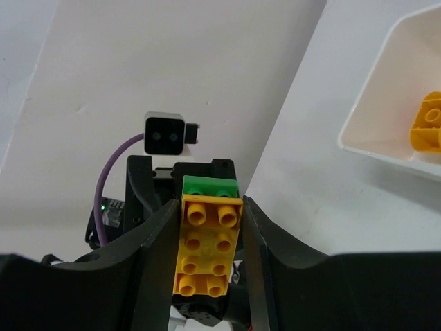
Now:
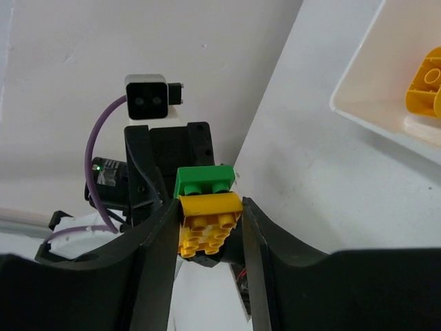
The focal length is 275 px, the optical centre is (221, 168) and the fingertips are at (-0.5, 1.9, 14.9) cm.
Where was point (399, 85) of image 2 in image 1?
[400, 126]
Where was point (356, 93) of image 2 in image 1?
[362, 132]
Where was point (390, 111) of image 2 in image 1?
[395, 150]
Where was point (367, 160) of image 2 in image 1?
[376, 202]
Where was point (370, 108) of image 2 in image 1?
[376, 146]
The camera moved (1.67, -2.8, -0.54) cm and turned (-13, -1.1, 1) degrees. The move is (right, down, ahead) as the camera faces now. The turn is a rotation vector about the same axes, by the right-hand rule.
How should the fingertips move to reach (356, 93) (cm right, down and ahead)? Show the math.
Same point in image 1: (362, 132)
Lens distortion: small
Without the rotation = (362, 132) rotated by (13, 1.1, -1) degrees = (376, 62)
Shift in y = 62 - 93 = -31 px
Pixels from centre = 62 - 168 = -106 px
Depth = (focal length * move down - pixels from centre * move ahead) / shift = (275 * (-2.8) - (-106) * (-0.54)) / (-31) = (-770 - 57.24) / (-31) = -827.24 / (-31) = 26.7 cm
Right of the camera: about 13.2 cm
Down from the camera: about -7.4 cm
Offset = (right, down, depth) - fingertips = (13.2, -7.4, 26.7) - (-0.5, 1.9, 14.9) = (13.7, -9.3, 11.8) cm
Between the fingers? no
